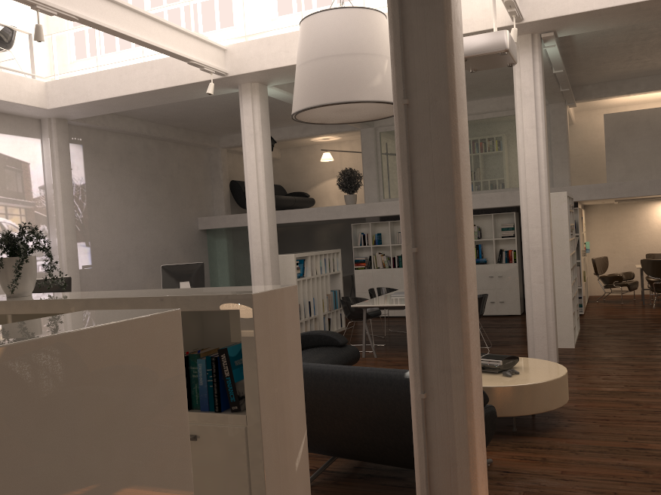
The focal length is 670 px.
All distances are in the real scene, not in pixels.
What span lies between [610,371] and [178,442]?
8344 mm

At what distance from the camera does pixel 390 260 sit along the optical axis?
17.3 m

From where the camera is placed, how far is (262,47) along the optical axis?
10980 mm

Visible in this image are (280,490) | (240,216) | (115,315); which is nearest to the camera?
(115,315)

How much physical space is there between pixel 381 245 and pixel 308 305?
4.52m

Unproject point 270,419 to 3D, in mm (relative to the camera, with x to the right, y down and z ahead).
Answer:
(-321, 921, 3558)

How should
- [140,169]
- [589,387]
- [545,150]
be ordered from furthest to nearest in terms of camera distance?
[140,169]
[545,150]
[589,387]

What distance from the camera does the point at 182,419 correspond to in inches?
112

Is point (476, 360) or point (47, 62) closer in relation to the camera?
point (476, 360)

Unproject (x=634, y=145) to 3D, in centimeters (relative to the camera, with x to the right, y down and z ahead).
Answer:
(713, -241, 1589)

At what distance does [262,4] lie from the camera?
39.9ft

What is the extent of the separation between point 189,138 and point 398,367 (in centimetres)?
1010

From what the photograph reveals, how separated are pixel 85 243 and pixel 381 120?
26.4 feet

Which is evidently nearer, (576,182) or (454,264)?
(454,264)

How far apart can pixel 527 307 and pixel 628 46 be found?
18.6 ft

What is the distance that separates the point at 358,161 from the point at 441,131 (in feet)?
59.1

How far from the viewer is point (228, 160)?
20.6 metres

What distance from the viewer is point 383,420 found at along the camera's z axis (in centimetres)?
514

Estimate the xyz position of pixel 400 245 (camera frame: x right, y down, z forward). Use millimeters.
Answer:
(1817, -38, 17468)

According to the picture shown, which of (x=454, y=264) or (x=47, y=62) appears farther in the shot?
(x=47, y=62)

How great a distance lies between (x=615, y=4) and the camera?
29.4 ft

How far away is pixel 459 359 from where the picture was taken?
13.9 ft

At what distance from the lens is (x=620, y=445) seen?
21.1 ft
